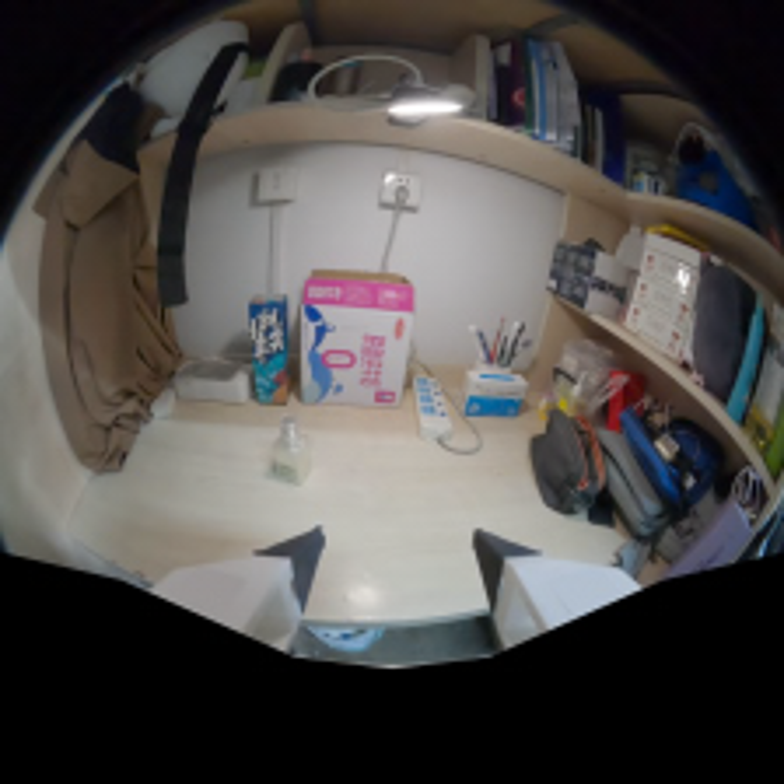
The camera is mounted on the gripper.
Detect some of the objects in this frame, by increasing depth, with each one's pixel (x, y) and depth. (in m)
1. clear glass bottle: [292, 456]; 0.442 m
2. dark gray pouch: [568, 470]; 0.450 m
3. blue carton: [267, 316]; 0.551 m
4. white box: [355, 327]; 0.587 m
5. white power strip: [432, 414]; 0.639 m
6. blue and white box: [491, 390]; 0.671 m

